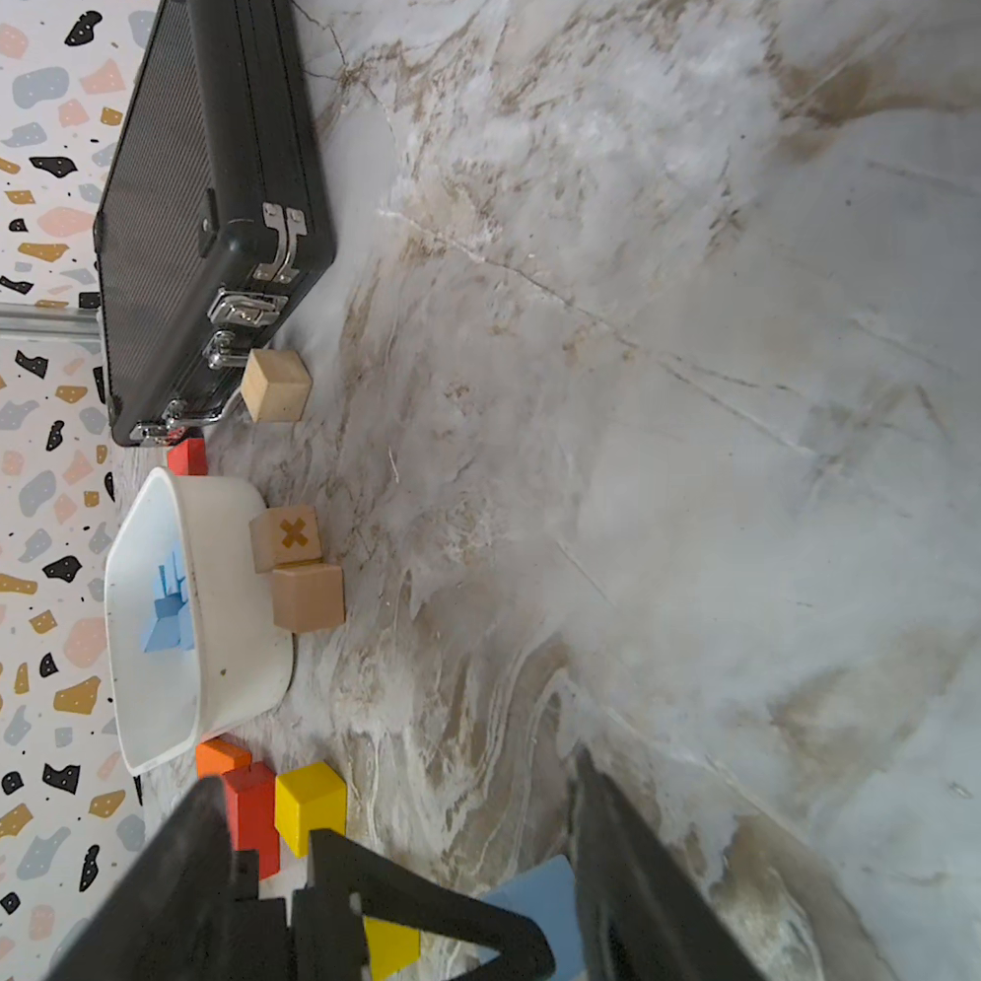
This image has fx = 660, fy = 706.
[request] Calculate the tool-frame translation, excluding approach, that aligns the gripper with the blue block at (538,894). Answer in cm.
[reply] The alignment correction needed for the blue block at (538,894) in the tool frame is 4.5 cm to the right and 14.3 cm down.
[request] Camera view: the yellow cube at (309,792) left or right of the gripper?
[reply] Pretty sure it's left.
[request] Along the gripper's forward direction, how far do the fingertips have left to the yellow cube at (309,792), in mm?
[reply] It's 178 mm.
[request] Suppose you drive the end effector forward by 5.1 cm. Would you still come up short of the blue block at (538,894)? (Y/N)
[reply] Y
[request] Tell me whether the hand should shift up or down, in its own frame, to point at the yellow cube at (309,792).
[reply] For pointing at the yellow cube at (309,792), the required vertical shift in gripper coordinates is down.
